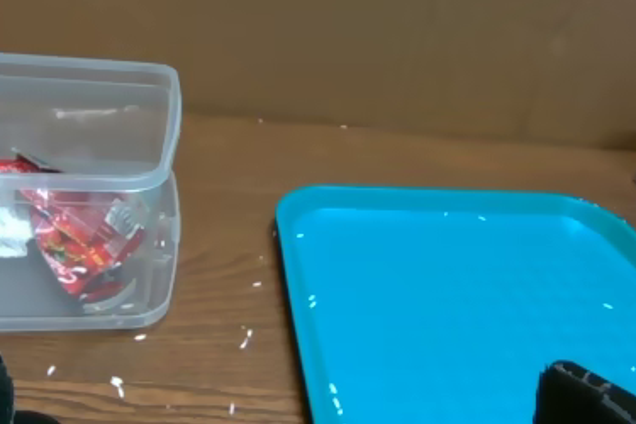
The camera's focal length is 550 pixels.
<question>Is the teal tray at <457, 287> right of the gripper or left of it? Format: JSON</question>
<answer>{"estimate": "right"}</answer>
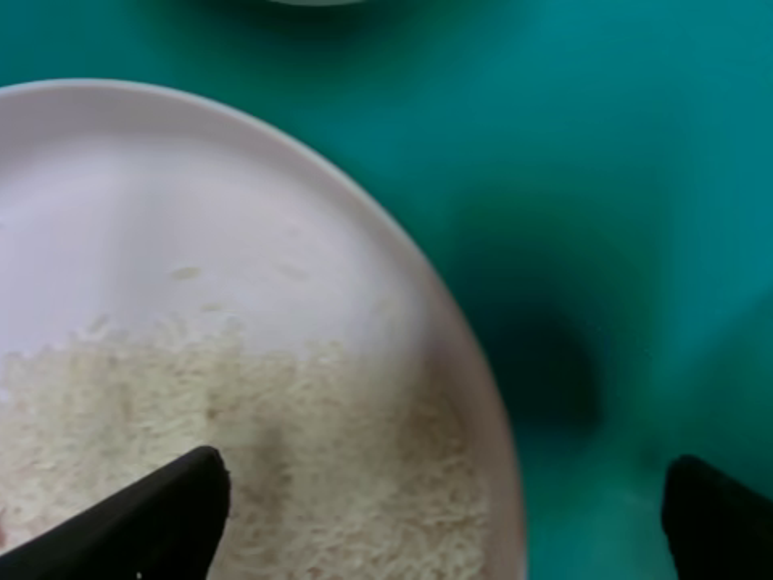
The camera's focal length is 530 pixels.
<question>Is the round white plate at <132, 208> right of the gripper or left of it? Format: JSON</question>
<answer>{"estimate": "left"}</answer>
